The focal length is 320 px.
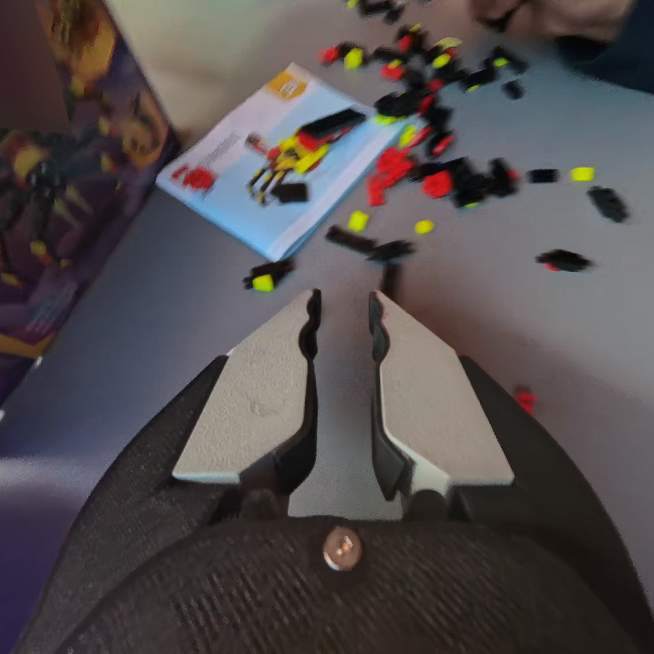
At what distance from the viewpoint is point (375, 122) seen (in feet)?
0.722

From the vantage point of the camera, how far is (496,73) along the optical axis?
0.229m

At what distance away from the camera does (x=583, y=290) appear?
175 millimetres

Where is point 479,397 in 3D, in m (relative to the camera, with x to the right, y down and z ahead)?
(0.039, 0.018, 0.079)

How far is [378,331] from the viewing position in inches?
4.14

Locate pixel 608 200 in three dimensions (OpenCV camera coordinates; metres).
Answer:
(0.174, -0.078, 0.185)

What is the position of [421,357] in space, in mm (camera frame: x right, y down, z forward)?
(28, 9, 92)

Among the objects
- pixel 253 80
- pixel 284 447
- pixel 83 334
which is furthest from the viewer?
pixel 253 80

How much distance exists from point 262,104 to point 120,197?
0.118m

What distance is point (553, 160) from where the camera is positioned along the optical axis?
20.6cm

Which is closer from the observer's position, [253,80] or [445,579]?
[445,579]

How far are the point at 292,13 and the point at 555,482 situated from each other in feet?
1.194

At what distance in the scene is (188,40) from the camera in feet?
0.857

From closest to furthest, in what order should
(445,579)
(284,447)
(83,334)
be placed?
(445,579)
(284,447)
(83,334)

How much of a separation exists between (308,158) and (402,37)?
142 mm

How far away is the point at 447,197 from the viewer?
0.659ft

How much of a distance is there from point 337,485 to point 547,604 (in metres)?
0.118

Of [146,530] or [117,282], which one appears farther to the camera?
[117,282]

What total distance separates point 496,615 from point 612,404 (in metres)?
0.166

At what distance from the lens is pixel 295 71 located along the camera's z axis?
0.241m

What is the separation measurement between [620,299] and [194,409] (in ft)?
0.728

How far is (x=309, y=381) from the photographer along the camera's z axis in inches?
3.40
